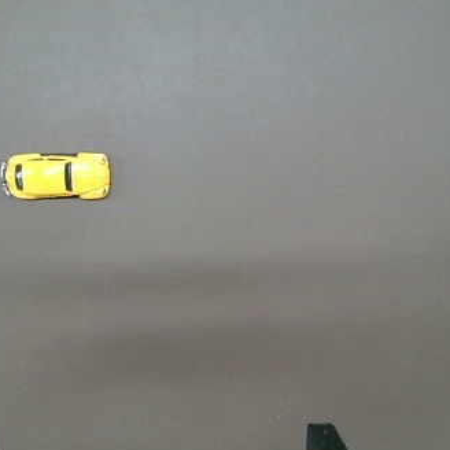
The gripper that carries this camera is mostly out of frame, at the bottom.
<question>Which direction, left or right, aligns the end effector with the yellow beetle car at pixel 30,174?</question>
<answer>left</answer>
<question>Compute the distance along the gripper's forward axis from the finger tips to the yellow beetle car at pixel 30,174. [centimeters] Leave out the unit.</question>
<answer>37.4</answer>
